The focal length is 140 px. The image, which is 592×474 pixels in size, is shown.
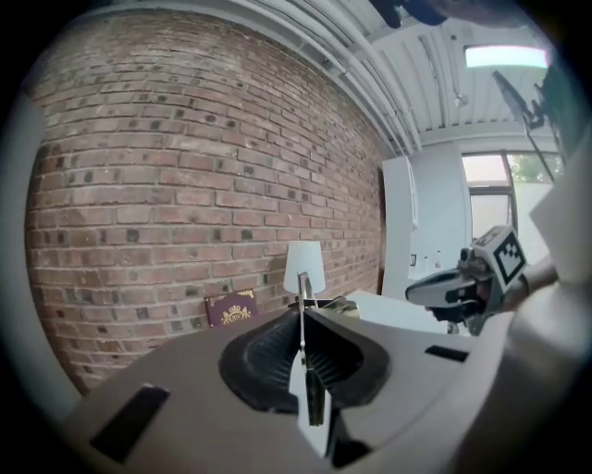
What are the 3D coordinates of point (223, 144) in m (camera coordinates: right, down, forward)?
(-0.259, -0.326, 0.402)

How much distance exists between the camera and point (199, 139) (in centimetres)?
34.9

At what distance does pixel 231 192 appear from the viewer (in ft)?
1.44

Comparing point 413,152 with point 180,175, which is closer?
point 180,175

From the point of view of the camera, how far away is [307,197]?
655mm

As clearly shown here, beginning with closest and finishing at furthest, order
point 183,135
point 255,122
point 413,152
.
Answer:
point 183,135
point 255,122
point 413,152

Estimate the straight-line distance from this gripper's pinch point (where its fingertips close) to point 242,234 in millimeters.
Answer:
417

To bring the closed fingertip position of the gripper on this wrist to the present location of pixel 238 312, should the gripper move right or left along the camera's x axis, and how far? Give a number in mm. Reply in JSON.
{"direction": "left", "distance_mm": 195}

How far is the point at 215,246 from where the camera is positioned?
0.41 meters

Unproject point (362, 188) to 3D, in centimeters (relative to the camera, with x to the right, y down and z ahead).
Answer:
(51.5, -39.2, 101.7)

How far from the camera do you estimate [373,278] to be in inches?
47.90

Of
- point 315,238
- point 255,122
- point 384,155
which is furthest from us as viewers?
point 384,155

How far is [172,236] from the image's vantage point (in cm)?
33.0

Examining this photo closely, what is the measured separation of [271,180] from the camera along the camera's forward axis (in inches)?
20.96

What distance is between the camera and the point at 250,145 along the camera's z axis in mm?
464

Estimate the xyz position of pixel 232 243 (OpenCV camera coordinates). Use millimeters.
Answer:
(-220, 21, 450)

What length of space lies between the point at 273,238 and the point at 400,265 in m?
1.24

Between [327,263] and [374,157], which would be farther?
[374,157]

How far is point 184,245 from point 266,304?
37.5 centimetres

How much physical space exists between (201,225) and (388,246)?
4.748 feet

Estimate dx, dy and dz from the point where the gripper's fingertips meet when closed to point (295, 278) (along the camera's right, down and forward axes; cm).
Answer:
(-1.4, 8.3, 34.7)

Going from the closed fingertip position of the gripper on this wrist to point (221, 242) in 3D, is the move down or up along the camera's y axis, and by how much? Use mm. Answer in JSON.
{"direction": "up", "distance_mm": 39}

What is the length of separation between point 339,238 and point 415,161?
200.0cm

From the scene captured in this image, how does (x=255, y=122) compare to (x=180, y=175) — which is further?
(x=255, y=122)

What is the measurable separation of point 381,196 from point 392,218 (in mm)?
287

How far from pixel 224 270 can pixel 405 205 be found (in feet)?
4.76

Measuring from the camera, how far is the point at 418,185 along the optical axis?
154.6 centimetres
